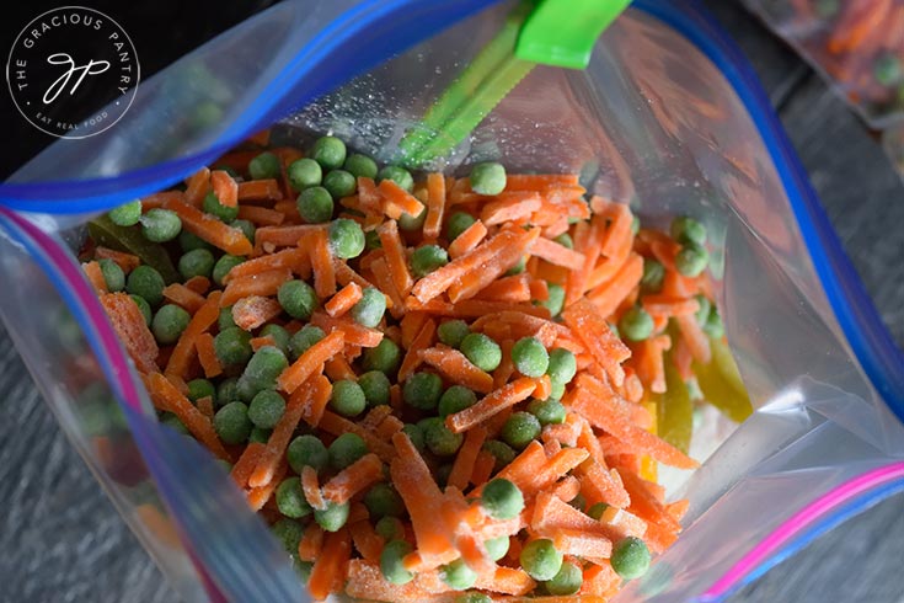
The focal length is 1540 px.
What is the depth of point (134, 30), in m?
0.378
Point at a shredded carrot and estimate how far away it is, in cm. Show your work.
Position in the image: (491, 405)
Opposite edges: (449, 427), (535, 382)
Size in the image = sqrt((535 - 449)^2 + (427 - 382)^2) = 97 px
Actual size: about 2.0 cm
Depth = focal length * actual size / size in the image = 1540 * 2.0 / 97 = 31.8 cm
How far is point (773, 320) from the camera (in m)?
0.354
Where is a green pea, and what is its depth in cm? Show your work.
Position in the image: (261, 372)
Opposite edges: (239, 396), (279, 351)
Size in the image = sqrt((279 - 239)^2 + (396 - 351)^2) = 60 px
Actual size: about 1.2 cm
Depth = focal length * actual size / size in the image = 1540 * 1.2 / 60 = 30.8 cm
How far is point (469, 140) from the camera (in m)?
0.350
